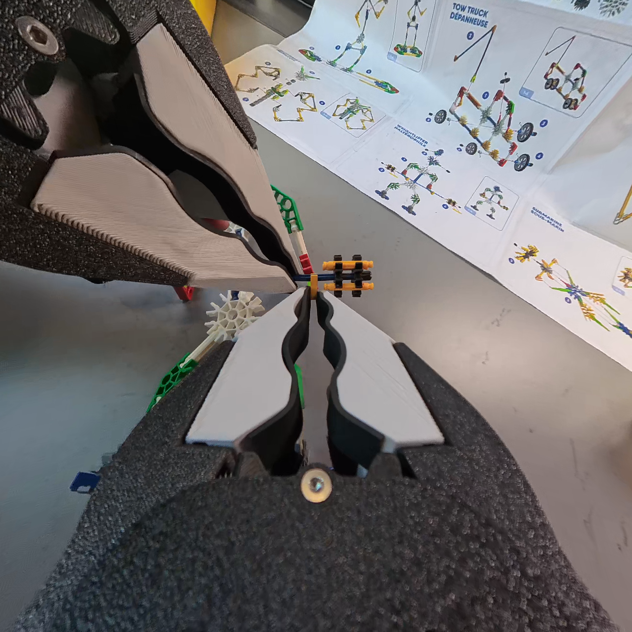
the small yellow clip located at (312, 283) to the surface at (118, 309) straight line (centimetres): 13.5
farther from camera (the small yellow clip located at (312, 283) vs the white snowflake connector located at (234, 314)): white snowflake connector
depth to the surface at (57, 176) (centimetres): 6.4
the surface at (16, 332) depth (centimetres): 16.0
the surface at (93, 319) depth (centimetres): 17.1
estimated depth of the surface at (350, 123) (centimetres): 30.8
